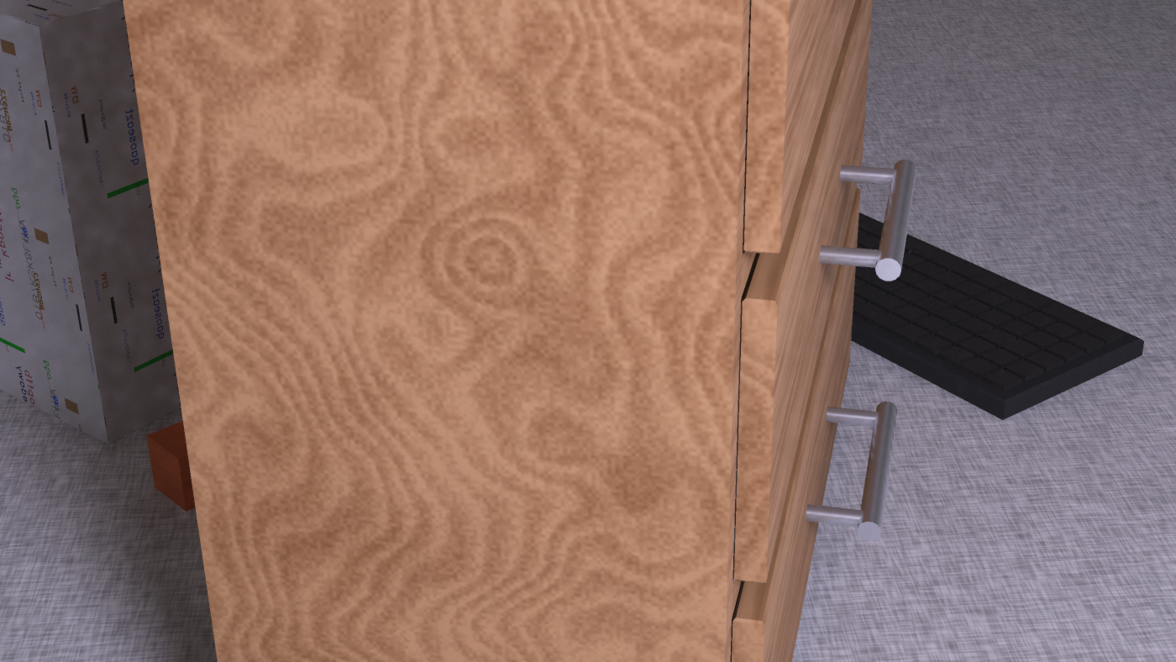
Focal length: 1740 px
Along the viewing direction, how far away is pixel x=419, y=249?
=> About 58.6 cm from the camera.
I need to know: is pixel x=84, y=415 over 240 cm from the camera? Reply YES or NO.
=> NO.
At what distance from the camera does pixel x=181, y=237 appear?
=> About 60.5 cm.
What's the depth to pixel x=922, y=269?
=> Roughly 118.4 cm.
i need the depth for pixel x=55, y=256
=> Pixel x=55, y=256 sits about 98.5 cm away.
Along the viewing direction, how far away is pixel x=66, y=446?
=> The depth is 102.8 cm.
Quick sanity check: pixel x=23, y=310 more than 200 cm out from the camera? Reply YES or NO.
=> NO.
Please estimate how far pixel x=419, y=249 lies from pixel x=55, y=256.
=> About 46.8 cm apart.
